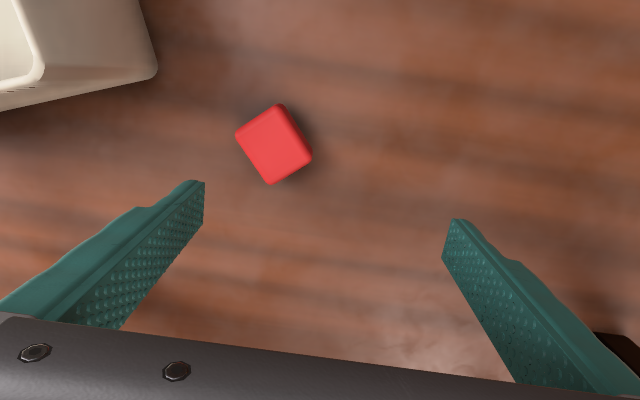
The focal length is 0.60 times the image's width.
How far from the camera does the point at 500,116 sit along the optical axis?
0.281 meters

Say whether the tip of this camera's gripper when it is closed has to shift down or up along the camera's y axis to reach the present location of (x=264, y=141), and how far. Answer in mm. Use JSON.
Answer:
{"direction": "up", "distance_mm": 50}

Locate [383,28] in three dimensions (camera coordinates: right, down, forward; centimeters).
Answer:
(4.3, -11.5, 26.4)

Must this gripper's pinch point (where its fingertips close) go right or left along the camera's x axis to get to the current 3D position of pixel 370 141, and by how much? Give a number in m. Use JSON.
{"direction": "right", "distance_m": 0.034}

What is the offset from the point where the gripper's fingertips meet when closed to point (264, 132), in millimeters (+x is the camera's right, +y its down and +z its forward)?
(-40, -56, 51)

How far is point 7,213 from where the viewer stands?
31.1cm

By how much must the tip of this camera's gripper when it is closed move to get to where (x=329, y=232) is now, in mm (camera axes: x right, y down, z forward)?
(4, 15, 103)

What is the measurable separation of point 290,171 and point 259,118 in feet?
0.133

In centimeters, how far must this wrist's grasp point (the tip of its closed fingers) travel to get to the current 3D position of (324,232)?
10.4

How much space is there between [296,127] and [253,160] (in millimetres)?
37

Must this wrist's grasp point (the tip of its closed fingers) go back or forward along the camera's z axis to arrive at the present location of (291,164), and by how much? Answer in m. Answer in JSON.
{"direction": "forward", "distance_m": 0.058}

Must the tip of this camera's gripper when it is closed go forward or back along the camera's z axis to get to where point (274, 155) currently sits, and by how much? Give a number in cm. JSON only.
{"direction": "forward", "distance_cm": 5.6}

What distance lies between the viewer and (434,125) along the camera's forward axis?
28.4 cm

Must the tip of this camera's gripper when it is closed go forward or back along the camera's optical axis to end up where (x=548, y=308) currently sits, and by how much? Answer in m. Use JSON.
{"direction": "back", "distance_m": 0.080}

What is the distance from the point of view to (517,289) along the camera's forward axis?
140mm

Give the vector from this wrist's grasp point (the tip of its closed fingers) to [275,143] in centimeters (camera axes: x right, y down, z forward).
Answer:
(-3.3, -4.9, 5.4)

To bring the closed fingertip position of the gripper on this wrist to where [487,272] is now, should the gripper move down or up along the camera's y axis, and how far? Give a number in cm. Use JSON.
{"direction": "down", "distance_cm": 1.8}

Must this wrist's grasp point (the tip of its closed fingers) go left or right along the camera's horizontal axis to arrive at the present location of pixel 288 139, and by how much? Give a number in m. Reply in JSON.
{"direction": "left", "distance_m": 0.024}

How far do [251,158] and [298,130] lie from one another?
0.124ft

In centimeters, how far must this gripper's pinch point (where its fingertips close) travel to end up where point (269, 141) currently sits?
8.2
